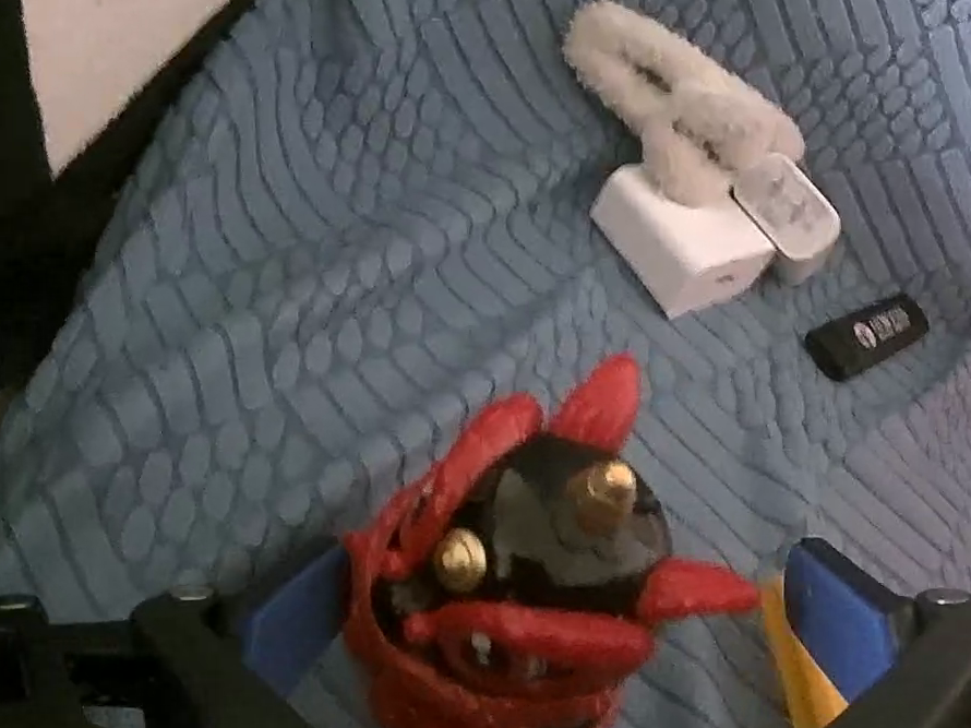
[request] Which would a tape measure from the camera show a smaller reading for, the white charger block at <696, 258> or the red toy?
[reply] The red toy.
[request] A robot must reject the incorrect claim about distance to the camera. Which does it reject: the white charger block at <696, 258> is nearer or the red toy is nearer?
[reply] The white charger block is nearer.
[request] If the arm slides the red toy to the left in the image, does that move it away from or toward the white charger block at <696, 258>?
[reply] Away from.
[request] From the camera's viewpoint, should the red toy be moved right or left to close the sideways gap to the white charger block at <696, 258>?
[reply] Right.
